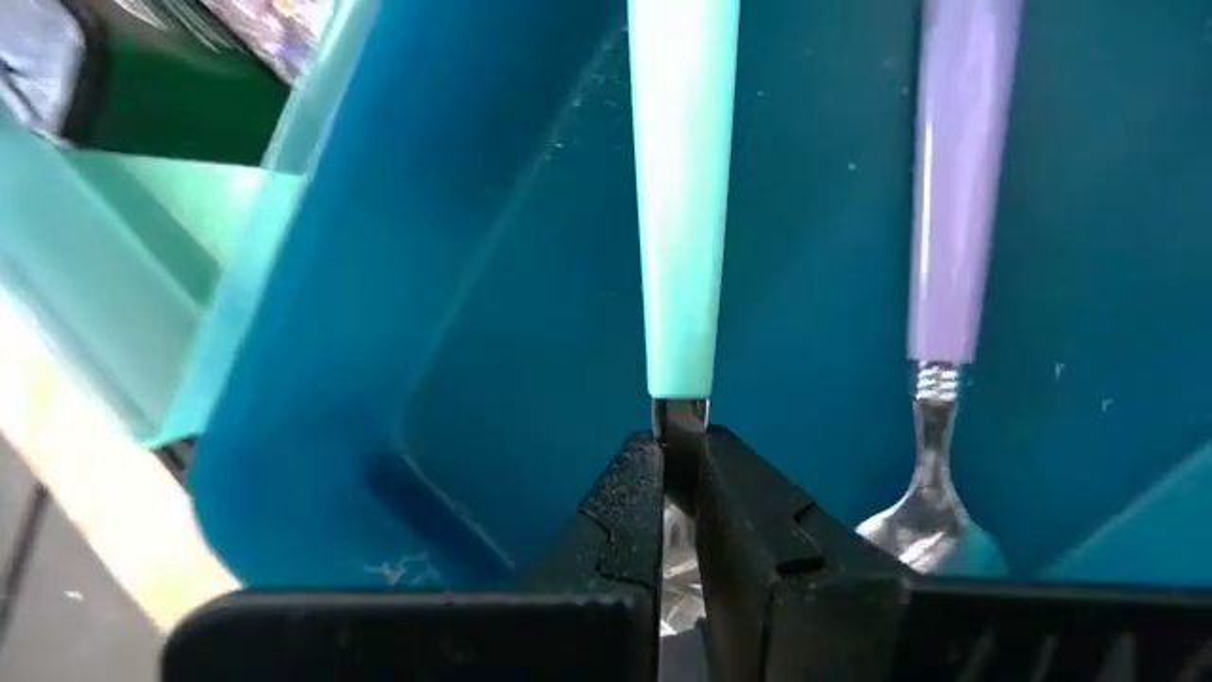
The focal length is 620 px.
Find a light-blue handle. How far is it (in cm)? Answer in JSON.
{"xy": [684, 29], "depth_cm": 9.1}
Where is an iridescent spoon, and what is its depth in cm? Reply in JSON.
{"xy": [923, 529], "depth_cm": 14.1}
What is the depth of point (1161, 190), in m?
0.12
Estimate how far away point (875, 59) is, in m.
0.14
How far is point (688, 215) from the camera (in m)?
0.09
